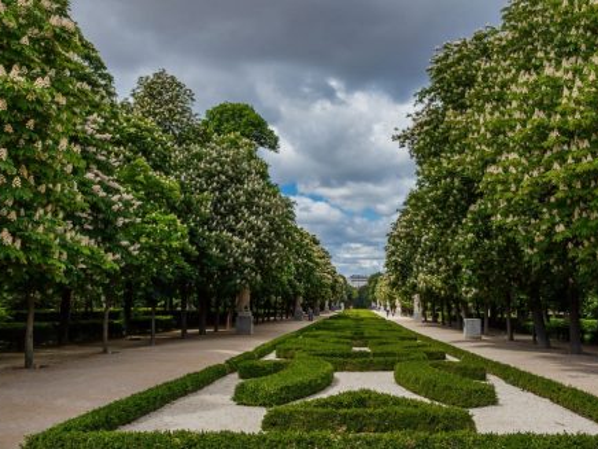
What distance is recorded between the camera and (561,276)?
24.6m

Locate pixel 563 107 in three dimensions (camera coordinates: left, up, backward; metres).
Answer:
(-6.77, 3.00, -15.71)

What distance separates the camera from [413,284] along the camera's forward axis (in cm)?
4626

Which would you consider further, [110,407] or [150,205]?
[150,205]

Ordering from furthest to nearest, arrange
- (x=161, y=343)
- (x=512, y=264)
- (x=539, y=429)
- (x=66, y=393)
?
(x=161, y=343)
(x=512, y=264)
(x=66, y=393)
(x=539, y=429)

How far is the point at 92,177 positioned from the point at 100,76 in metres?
10.6

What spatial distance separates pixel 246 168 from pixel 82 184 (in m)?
19.4

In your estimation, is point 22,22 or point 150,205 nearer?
point 22,22

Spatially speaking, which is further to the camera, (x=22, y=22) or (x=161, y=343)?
(x=161, y=343)

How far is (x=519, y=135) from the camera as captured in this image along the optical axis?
1748 centimetres

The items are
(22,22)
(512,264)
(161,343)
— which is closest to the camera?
(22,22)

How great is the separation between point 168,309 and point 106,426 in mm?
54159

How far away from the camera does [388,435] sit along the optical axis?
8.73m

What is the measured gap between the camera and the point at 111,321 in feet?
138

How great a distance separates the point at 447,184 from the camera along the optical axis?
28992 mm

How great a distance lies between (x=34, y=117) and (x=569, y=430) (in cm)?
1090

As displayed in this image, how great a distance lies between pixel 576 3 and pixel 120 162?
18.4m

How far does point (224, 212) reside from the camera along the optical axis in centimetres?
3859

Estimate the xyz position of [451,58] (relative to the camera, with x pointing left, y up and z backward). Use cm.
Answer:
(-798, 867, -3254)

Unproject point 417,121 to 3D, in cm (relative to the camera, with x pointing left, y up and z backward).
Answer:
(-660, 573, -3489)

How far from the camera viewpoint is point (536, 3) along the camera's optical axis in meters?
24.1

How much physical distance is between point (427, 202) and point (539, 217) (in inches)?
437

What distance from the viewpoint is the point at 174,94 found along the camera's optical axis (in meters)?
43.8
